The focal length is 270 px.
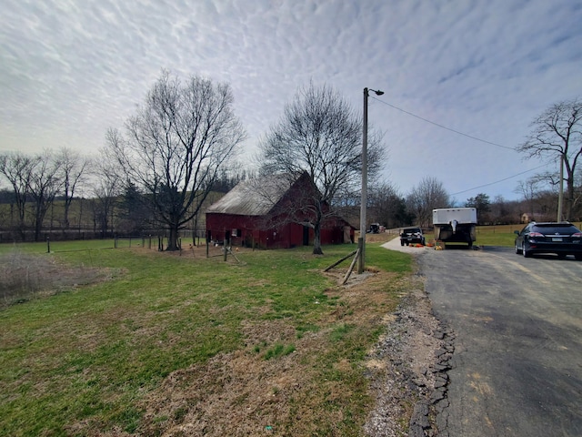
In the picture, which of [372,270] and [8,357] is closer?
[8,357]

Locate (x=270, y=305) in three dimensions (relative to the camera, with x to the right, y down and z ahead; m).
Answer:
(-0.48, 2.05, 6.45)

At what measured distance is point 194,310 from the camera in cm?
629

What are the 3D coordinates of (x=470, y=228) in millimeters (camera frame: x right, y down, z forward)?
(11177, 594, 16984)

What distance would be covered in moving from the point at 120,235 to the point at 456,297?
149ft

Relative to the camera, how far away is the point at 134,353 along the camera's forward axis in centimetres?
425

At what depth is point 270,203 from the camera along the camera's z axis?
19.1m

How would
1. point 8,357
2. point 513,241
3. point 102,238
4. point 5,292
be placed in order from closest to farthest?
point 8,357 → point 5,292 → point 513,241 → point 102,238

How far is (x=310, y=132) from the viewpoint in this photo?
16406 millimetres

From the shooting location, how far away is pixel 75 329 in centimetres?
550

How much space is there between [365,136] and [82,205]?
54859mm

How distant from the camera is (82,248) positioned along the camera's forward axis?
25.4 m

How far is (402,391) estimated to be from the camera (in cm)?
277

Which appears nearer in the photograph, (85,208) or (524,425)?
(524,425)

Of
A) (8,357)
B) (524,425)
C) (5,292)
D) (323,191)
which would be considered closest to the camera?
(524,425)

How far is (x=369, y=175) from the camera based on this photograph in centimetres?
1577

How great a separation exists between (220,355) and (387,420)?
2.52 m

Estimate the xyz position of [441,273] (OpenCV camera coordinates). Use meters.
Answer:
(4.97, 1.82, 9.01)

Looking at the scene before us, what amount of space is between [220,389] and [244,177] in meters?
40.1

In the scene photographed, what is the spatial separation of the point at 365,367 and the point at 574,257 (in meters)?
14.3

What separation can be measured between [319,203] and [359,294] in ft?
34.0

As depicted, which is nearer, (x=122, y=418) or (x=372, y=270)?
(x=122, y=418)

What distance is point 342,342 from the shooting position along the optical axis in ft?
13.2
